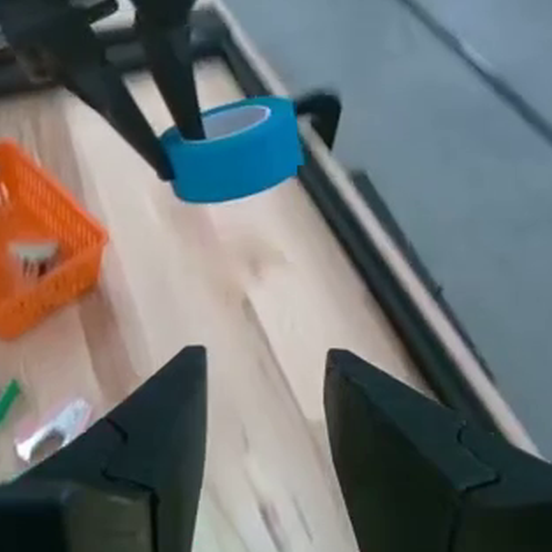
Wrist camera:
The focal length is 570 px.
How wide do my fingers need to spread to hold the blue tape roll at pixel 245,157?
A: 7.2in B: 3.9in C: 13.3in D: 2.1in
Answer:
D
